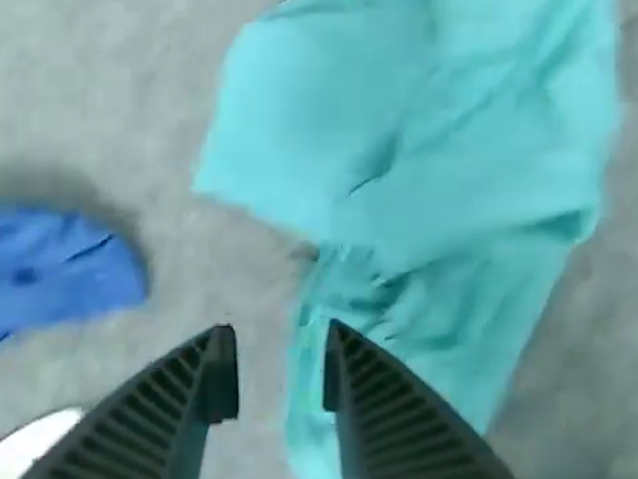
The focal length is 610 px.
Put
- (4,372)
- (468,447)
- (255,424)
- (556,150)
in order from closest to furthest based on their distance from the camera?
1. (468,447)
2. (556,150)
3. (255,424)
4. (4,372)

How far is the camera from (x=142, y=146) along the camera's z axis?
1.097 feet

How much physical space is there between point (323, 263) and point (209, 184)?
0.076 metres

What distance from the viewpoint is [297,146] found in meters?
0.295

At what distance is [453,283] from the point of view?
0.921 ft

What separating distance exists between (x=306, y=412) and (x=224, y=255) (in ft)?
0.299

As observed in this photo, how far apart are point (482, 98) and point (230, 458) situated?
0.695ft

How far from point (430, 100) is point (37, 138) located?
8.90 inches

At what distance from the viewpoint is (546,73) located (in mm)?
261

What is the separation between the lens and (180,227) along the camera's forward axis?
1.068ft

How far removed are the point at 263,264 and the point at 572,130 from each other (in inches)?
6.05

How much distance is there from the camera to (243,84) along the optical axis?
308 millimetres

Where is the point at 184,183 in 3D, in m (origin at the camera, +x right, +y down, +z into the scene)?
(-0.073, -0.030, 0.327)

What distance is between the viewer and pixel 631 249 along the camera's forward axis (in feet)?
0.908

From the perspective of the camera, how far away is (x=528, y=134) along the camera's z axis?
0.267 metres

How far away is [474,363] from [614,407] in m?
0.061

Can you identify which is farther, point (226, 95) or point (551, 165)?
point (226, 95)

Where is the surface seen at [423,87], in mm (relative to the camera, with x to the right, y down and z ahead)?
(48, -70, 287)

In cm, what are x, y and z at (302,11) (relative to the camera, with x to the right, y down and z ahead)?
(-0.8, -11.4, 30.7)

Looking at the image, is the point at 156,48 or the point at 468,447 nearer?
the point at 468,447

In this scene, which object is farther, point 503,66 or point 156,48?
point 156,48

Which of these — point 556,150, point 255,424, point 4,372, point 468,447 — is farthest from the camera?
point 4,372

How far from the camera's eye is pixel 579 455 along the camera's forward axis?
0.901 feet
